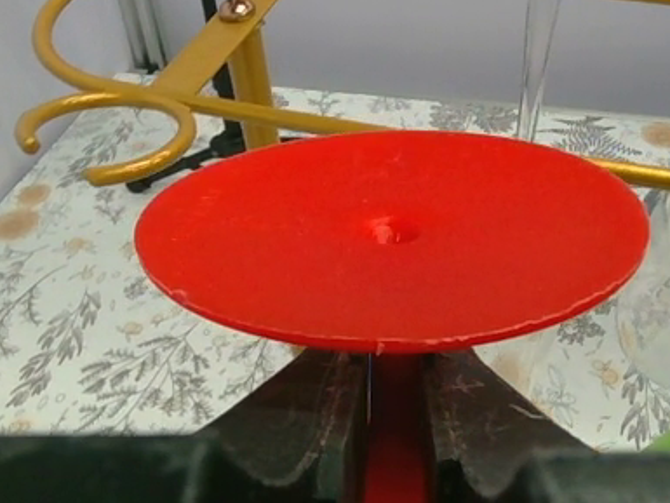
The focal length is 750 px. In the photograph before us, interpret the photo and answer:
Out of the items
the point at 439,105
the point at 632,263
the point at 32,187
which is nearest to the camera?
the point at 632,263

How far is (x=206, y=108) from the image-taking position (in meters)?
0.171

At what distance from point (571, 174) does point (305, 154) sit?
0.152 feet

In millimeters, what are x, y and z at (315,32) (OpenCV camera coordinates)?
(-19, -242, 820)

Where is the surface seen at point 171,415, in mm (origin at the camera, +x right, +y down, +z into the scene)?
(-106, 107, 508)

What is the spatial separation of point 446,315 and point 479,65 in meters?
0.748

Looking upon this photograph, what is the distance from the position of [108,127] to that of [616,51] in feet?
1.717

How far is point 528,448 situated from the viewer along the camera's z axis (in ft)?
0.252

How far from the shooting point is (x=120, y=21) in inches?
33.40

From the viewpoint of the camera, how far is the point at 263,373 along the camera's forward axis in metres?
0.527

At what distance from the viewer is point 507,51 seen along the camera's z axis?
775 mm

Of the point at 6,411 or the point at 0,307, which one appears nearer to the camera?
the point at 6,411

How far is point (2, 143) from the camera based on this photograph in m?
0.691

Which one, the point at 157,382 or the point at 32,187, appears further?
the point at 32,187

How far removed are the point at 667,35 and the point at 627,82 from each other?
0.208 feet

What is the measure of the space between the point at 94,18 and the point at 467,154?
0.758 metres

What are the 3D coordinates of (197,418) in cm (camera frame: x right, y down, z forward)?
(-8.8, 10.9, 50.4)

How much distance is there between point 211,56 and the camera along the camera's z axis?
0.603ft

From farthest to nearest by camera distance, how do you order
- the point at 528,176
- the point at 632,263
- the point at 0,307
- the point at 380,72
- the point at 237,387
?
the point at 380,72
the point at 0,307
the point at 237,387
the point at 528,176
the point at 632,263

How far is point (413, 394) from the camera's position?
0.106m

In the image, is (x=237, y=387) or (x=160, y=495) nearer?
(x=160, y=495)

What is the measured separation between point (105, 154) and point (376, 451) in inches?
26.52

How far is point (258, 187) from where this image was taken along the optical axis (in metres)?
0.124
